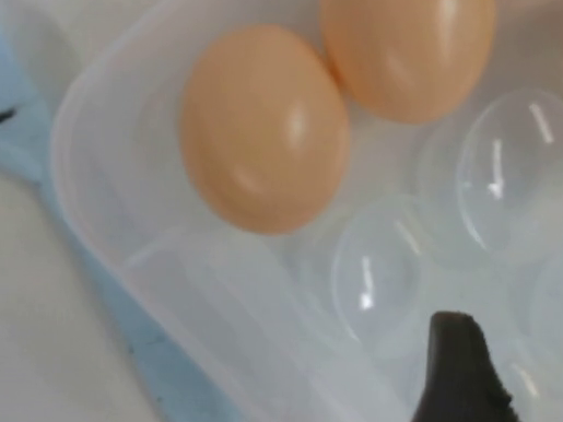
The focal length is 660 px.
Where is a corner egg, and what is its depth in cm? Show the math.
Pixel: (264, 128)
Opposite edges: (246, 28), (281, 232)
Size in the image = sqrt((281 - 246)**2 + (232 - 28)**2) = 207 px
True size ~ 5.0 cm
Distance from the camera = focal length * true size / size in the image = 660 * 5.0 / 207 = 15.9 cm
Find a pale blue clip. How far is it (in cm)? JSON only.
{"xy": [148, 360], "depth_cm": 21.2}
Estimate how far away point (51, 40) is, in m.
0.197
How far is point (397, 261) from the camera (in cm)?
20.2
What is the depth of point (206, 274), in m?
0.210
